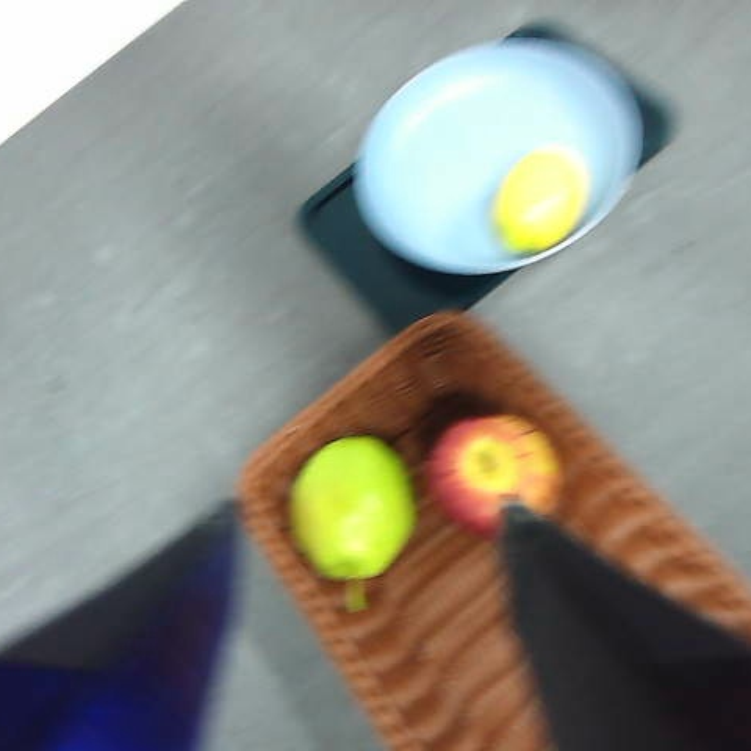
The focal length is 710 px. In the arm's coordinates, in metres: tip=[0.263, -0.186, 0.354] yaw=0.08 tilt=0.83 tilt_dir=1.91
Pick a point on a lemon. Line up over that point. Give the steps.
Lemon: at (540, 202)
Spot straight below the gripper: (527, 648)
Offset right in the picture ≈ 0.041 m
Offset up in the picture ≈ 0.278 m
Picture right, in the arm's axes = (cos(yaw), sin(yaw)) = (cos(0.08), sin(0.08)) = (0.997, 0.080)
Picture up, in the arm's axes = (-sin(yaw), cos(yaw)) = (-0.080, 0.997)
Move = offset right × picture right + offset up × picture up = 0.041 × (0.997, 0.080) + 0.278 × (-0.080, 0.997) = (0.019, 0.280) m
New position = tip + move = (0.263, -0.186) + (0.019, 0.280) = (0.282, 0.094) m
Length of the move = √(0.019² + 0.280²) = 0.281 m
Lined up before moving (within 0.02 m)? 0.281 ≥ 0.02, so no
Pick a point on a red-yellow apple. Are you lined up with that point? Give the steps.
Red-yellow apple: at (488, 462)
Spot straight below the gripper: (527, 648)
Offset right in the picture ≈ -0.005 m
Offset up in the picture ≈ 0.093 m
Picture right, in the arm's axes = (cos(yaw), sin(yaw)) = (cos(0.08), sin(0.08)) = (0.997, 0.080)
Picture up, in the arm's axes = (-sin(yaw), cos(yaw)) = (-0.080, 0.997)
Move = offset right × picture right + offset up × picture up = -0.005 × (0.997, 0.080) + 0.093 × (-0.080, 0.997) = (-0.012, 0.092) m
New position = tip + move = (0.263, -0.186) + (-0.012, 0.092) = (0.251, -0.094) m
Length of the move = √((-0.012)² + 0.092²) = 0.093 m
Lined up (within 0.02 m)? 0.093 ≥ 0.02, so no
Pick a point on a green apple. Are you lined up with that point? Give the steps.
Green apple: at (352, 512)
Spot straight below the gripper: (527, 648)
Offset right in the picture ≈ -0.085 m
Offset up in the picture ≈ 0.069 m
Picture right, in the arm's axes = (cos(yaw), sin(yaw)) = (cos(0.08), sin(0.08)) = (0.997, 0.080)
Picture up, in the arm's axes = (-sin(yaw), cos(yaw)) = (-0.080, 0.997)
Move = offset right × picture right + offset up × picture up = -0.085 × (0.997, 0.080) + 0.069 × (-0.080, 0.997) = (-0.090, 0.062) m
New position = tip + move = (0.263, -0.186) + (-0.090, 0.062) = (0.173, -0.124) m
Length of the move = √((-0.090)² + 0.062²) = 0.109 m
Lined up (within 0.02 m)? 0.109 ≥ 0.02, so no
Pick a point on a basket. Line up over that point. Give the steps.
Basket: at (432, 661)
Spot straight below the gripper: (527, 648)
Offset right in the picture ≈ -0.057 m
Offset up in the picture ≈ -0.007 m
Picture right, in the arm's axes = (cos(yaw), sin(yaw)) = (cos(0.08), sin(0.08)) = (0.997, 0.080)
Picture up, in the arm's axes = (-sin(yaw), cos(yaw)) = (-0.080, 0.997)
Move = offset right × picture right + offset up × picture up = -0.057 × (0.997, 0.080) + (-0.007) × (-0.080, 0.997) = (-0.056, -0.012) m
New position = tip + move = (0.263, -0.186) + (-0.056, -0.012) = (0.207, -0.198) m
Length of the move = √((-0.056)² + (-0.012)²) = 0.057 m
Lined up before moving (within 0.02 m)? 0.057 ≥ 0.02, so no
